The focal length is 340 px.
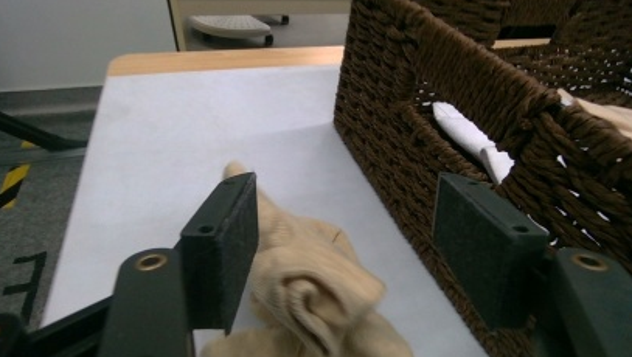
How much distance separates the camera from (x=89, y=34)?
119.0cm

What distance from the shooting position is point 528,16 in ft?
0.988

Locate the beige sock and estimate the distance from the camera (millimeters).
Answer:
[317,291], 128 millimeters

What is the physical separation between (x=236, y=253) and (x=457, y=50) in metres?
0.138

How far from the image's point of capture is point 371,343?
0.463 ft

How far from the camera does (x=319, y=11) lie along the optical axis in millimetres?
1406

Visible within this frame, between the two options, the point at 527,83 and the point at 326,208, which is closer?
the point at 527,83

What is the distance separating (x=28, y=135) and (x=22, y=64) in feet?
1.089

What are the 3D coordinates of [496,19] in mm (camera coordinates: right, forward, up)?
(156, 291, 138)

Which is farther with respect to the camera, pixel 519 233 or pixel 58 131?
pixel 58 131

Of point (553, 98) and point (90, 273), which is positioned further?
point (90, 273)

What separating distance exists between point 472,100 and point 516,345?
4.55 inches

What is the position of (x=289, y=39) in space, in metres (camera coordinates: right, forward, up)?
(-0.154, 1.954, 0.808)

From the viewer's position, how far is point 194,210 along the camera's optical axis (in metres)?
0.225

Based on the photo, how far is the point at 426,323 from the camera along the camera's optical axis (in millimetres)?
183

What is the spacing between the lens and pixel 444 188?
9.4cm

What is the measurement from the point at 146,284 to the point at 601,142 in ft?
0.440

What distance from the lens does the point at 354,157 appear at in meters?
0.276
